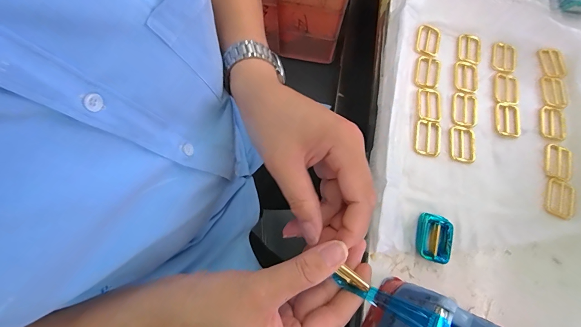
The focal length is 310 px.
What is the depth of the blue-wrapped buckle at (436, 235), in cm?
31.7
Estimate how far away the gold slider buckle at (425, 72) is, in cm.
39.0
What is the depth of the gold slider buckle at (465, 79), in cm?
39.2
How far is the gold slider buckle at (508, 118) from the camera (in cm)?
37.8
